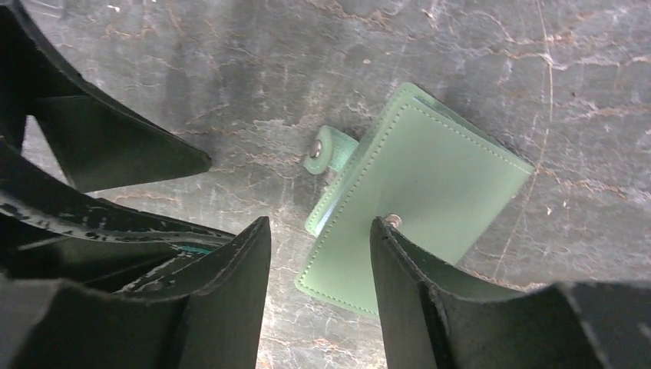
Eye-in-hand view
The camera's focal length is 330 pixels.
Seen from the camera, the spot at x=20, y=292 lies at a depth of 3.4 centimeters.
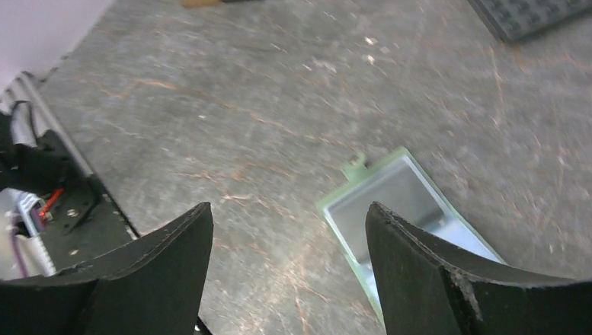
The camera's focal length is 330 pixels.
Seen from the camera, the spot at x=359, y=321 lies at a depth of 28.3 centimeters.
